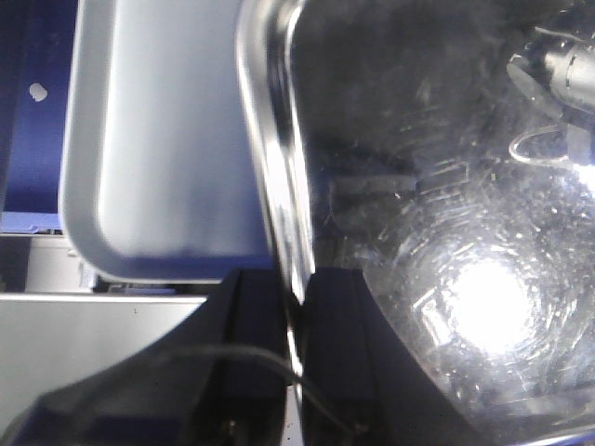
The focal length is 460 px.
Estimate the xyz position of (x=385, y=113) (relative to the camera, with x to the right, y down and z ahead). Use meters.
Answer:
(0.033, -0.029, 0.150)

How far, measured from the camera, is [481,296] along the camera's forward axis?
156mm

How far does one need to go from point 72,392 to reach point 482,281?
133 mm

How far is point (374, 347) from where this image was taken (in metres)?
0.083

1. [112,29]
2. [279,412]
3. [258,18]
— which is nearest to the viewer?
[279,412]

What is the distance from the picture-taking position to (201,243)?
0.703ft

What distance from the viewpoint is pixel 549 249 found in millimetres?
159

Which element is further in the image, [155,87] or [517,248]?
[155,87]

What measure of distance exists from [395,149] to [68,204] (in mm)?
137

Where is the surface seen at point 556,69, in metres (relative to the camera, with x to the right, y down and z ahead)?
(0.091, -0.045, 0.155)

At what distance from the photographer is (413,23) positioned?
149 millimetres

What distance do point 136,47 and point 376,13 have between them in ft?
0.391

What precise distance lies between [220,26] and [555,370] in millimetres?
197

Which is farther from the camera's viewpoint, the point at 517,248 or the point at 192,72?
the point at 192,72

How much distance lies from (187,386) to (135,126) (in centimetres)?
16.8

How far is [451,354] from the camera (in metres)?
0.157

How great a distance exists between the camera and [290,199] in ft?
0.465

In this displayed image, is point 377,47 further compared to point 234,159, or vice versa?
point 234,159

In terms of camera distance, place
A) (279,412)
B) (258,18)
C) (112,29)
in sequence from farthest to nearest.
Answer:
(112,29) > (258,18) > (279,412)

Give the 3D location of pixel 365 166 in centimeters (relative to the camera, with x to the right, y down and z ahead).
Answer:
(2.6, -1.2, 15.0)

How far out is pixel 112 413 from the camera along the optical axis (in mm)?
59

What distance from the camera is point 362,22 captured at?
0.146m

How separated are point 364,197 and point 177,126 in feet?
0.348
